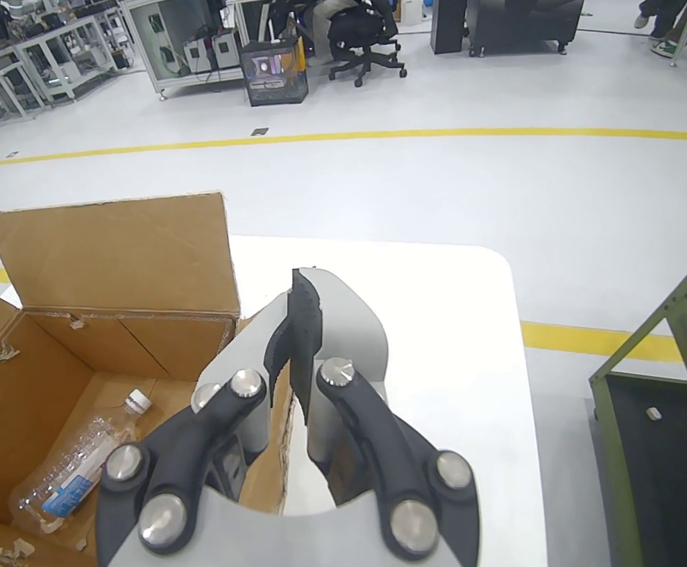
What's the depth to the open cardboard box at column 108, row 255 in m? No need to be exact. 0.3
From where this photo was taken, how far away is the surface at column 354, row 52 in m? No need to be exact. 3.0
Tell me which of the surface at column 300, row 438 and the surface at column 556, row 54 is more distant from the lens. surface at column 556, row 54
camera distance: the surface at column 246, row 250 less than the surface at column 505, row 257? Yes.
